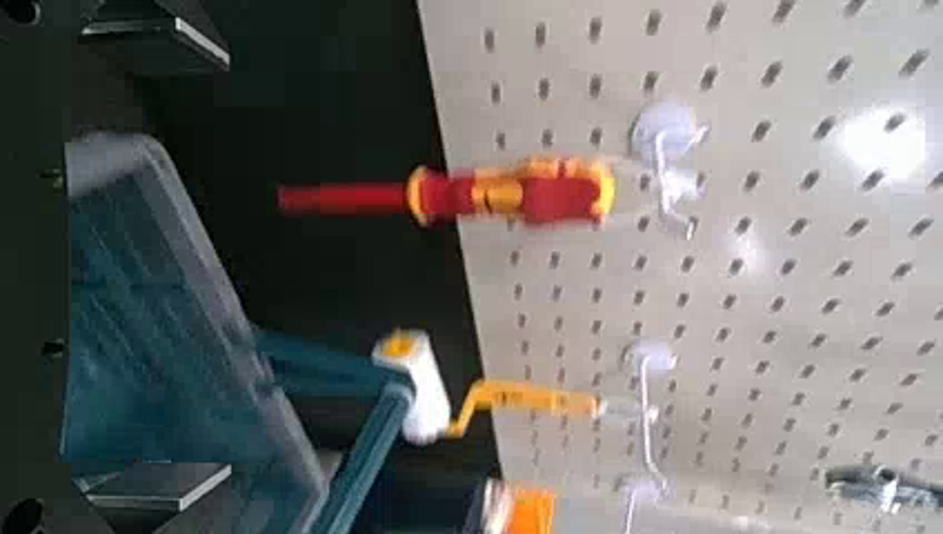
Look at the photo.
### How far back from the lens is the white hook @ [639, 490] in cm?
Approximately 46.6 cm.

